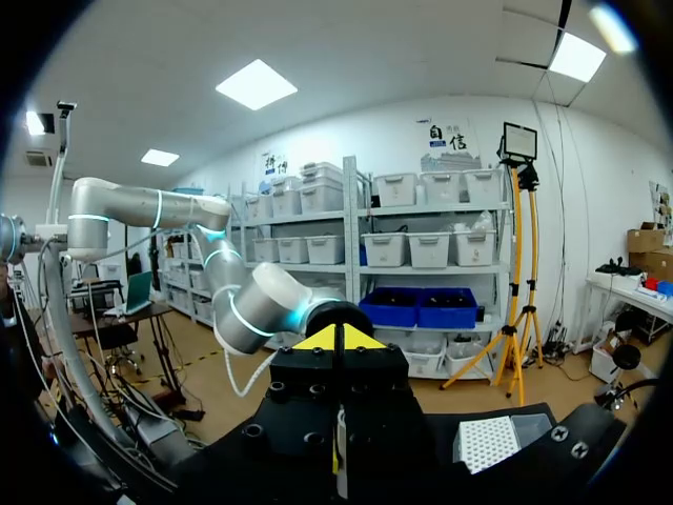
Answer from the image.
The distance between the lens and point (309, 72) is 1.53 meters.
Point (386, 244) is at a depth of 1.47 meters.
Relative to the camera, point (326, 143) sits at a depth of 2.31 meters.
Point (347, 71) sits 1.54 meters from the camera.
